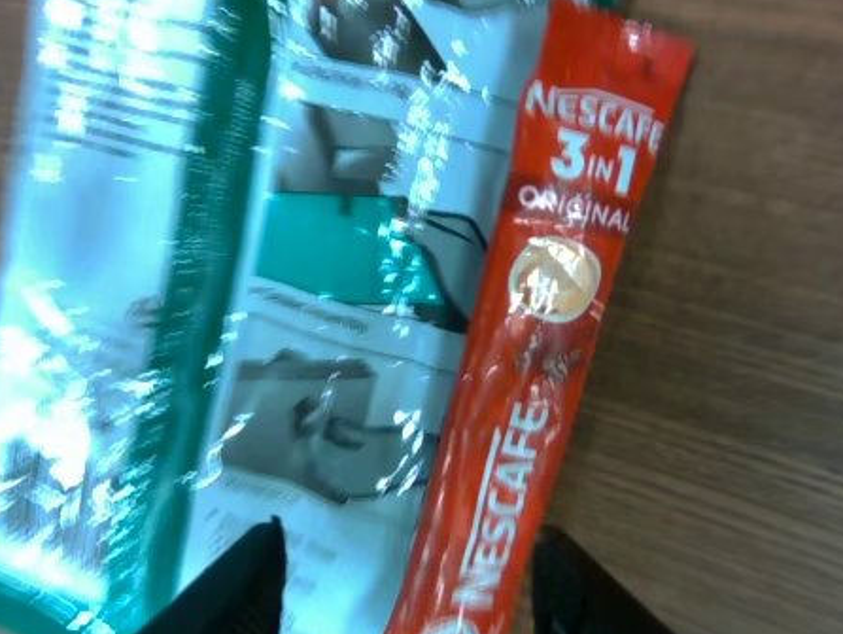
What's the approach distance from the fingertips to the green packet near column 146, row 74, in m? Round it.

0.08 m

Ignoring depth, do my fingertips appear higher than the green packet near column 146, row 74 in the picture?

no

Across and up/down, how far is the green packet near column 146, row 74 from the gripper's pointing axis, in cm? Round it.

6 cm to the left / 7 cm up

